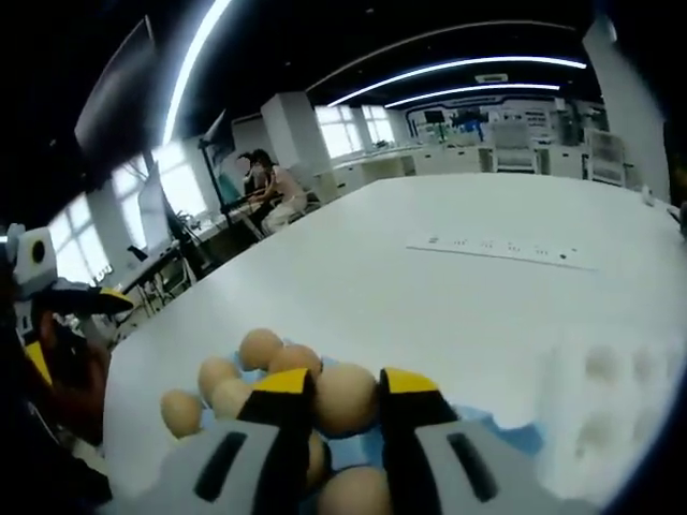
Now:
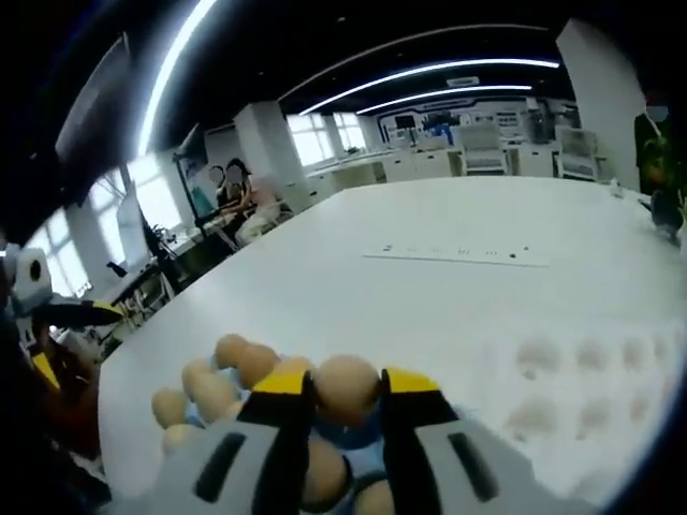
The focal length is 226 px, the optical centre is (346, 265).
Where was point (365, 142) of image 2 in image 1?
[394, 136]
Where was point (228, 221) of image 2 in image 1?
[254, 209]
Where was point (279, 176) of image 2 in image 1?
[307, 166]
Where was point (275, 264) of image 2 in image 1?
[307, 252]
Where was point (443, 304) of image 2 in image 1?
[501, 304]
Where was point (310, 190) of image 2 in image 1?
[338, 182]
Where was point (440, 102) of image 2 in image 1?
[469, 98]
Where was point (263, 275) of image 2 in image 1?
[294, 263]
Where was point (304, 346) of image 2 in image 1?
[345, 345]
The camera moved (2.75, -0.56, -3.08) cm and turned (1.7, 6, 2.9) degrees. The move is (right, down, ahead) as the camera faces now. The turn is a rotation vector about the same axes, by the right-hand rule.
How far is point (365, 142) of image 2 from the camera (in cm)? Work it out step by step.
In image 1: (394, 136)
Lens distortion: too large to triangulate
Depth by eye ≈ 560.2 cm
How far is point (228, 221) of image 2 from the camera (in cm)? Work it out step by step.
In image 1: (254, 209)
Lens distortion: too large to triangulate
Depth by eye ≈ 185.3 cm
